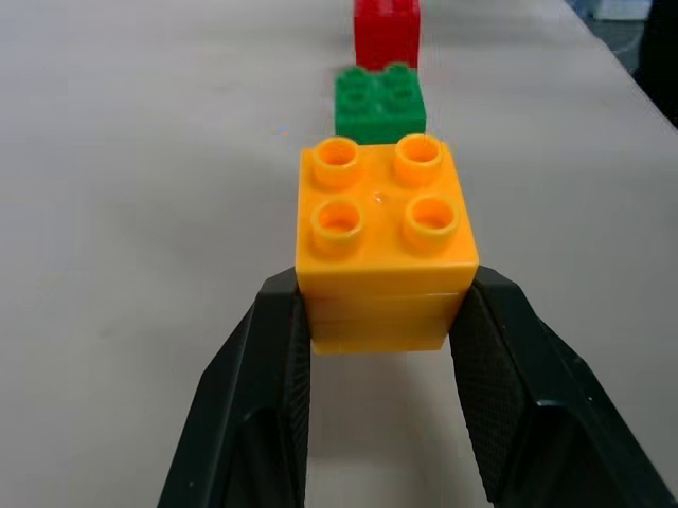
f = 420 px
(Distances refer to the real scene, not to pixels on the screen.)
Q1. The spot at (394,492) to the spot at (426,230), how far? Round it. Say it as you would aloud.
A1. two inches

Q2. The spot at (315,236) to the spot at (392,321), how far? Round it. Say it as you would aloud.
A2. one inch

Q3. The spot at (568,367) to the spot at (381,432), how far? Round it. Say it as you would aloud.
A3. two inches

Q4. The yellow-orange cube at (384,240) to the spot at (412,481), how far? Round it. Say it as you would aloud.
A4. two inches

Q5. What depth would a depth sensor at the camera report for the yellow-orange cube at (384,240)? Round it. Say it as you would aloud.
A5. three inches

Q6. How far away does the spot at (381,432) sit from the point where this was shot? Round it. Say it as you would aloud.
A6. four inches

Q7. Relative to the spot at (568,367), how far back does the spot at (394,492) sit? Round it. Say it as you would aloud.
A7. one inch

